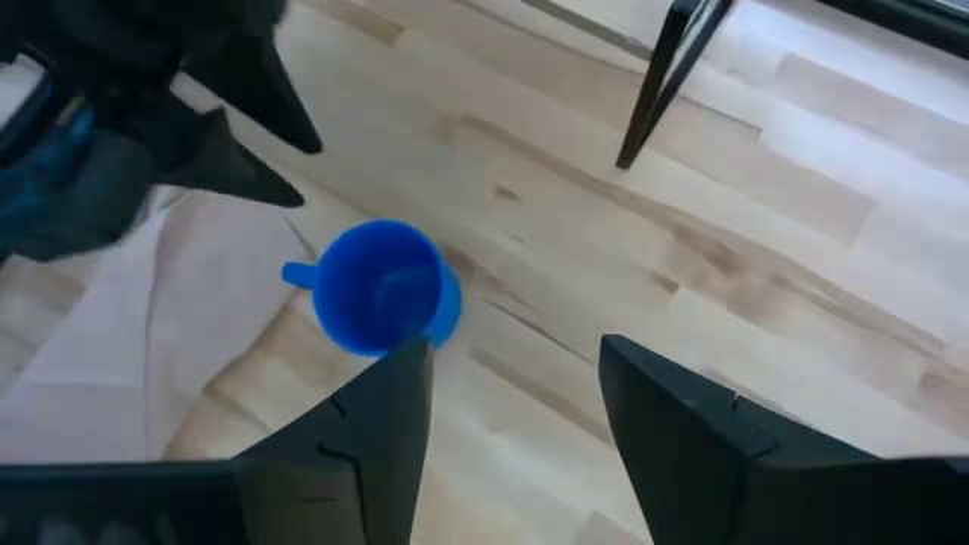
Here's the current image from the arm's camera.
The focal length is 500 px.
Tell me the distance from the viewpoint to the bright blue mug at (382, 280). Answer in centimeters.
=> Maybe 40.1 centimeters.
If I wanted my jaws lined up with the bright blue mug at (382, 280), how far would I slide sideways in centimeters?
=> 9.3 centimeters to the left or so.
